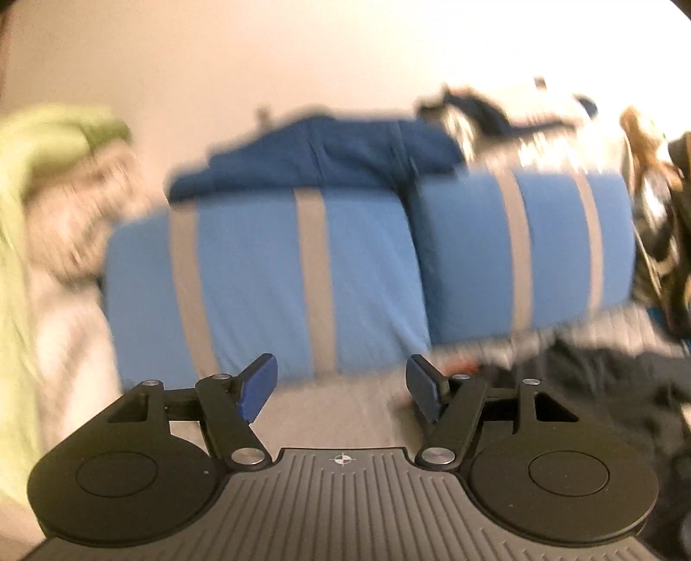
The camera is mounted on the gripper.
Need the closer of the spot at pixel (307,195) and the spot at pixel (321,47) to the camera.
The spot at pixel (307,195).
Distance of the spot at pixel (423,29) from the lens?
58.1 cm.
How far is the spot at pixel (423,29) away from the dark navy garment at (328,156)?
48.5 cm.
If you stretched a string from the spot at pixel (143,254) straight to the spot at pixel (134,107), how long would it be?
42.6 cm.
